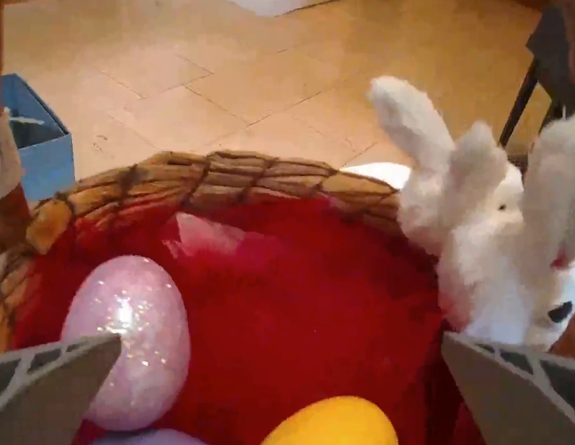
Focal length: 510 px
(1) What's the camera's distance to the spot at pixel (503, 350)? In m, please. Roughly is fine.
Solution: 0.1 m
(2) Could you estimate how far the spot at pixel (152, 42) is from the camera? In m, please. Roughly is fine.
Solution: 2.5 m
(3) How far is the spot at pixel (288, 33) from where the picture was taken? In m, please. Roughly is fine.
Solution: 2.9 m
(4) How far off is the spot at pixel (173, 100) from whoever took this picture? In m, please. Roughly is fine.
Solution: 2.1 m
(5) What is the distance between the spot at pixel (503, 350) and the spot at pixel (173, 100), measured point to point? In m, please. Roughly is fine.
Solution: 2.1 m
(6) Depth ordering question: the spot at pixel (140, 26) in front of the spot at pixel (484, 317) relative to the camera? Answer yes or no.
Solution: no
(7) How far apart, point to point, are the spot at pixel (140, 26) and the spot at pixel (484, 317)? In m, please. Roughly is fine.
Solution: 2.8 m
